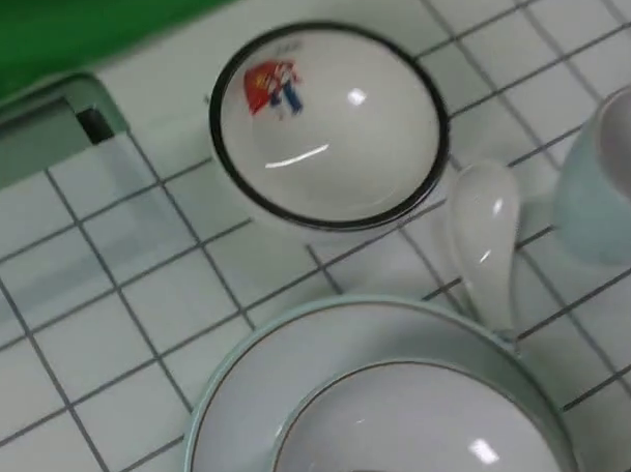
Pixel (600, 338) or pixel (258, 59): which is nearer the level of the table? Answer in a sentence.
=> It's pixel (600, 338).
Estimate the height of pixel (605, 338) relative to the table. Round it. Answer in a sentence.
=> It's 0.00 meters up.
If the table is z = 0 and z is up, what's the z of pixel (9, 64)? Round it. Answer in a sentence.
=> It's 0.04 meters up.
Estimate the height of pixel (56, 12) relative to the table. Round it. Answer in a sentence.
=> It's 0.05 meters up.
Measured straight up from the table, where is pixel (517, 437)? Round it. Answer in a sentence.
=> It's 0.03 meters up.
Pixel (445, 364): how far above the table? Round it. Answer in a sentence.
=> Its height is 0.03 meters.
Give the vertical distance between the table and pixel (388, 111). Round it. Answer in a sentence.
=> It's 0.04 meters up.
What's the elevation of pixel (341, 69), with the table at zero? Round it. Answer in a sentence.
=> Its height is 0.05 meters.
